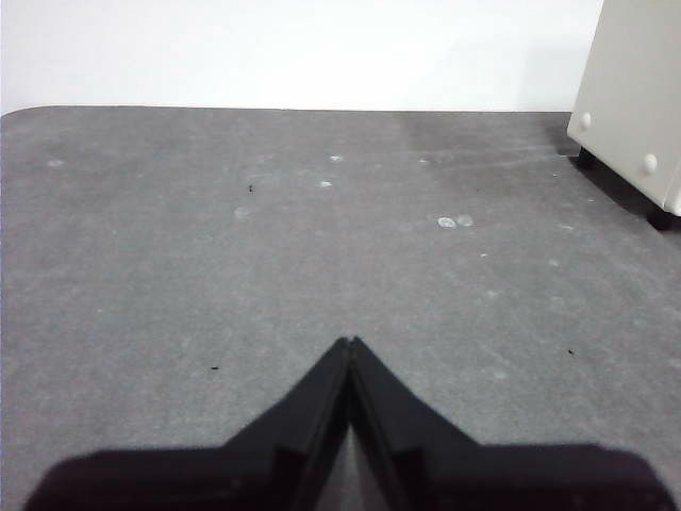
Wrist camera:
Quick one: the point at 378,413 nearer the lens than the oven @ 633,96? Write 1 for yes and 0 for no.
1

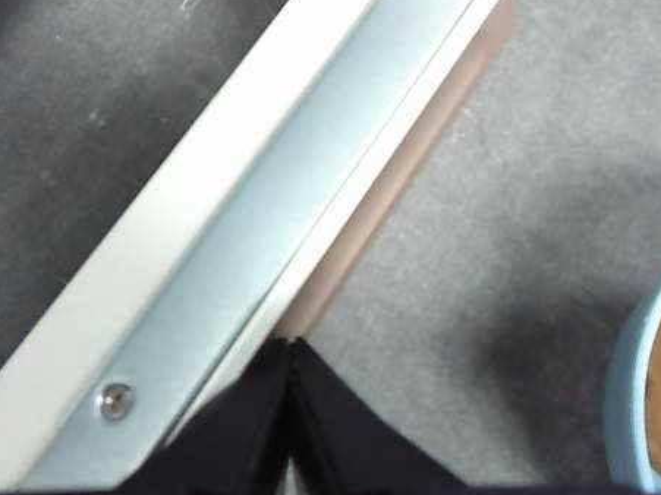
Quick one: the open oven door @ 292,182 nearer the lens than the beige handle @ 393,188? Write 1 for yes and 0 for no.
1

